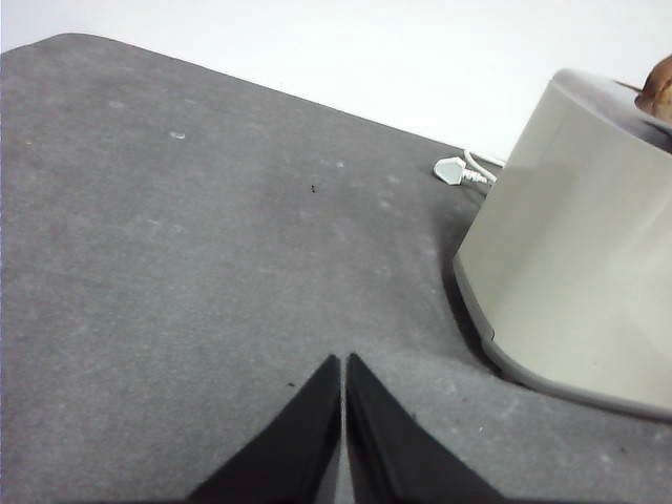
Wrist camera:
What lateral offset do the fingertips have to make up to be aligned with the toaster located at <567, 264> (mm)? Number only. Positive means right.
+128
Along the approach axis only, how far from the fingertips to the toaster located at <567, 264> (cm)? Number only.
15.2
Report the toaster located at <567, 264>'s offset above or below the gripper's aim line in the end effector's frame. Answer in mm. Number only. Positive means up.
-32
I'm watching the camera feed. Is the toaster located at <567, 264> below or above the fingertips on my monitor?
above
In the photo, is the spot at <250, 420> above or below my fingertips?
below
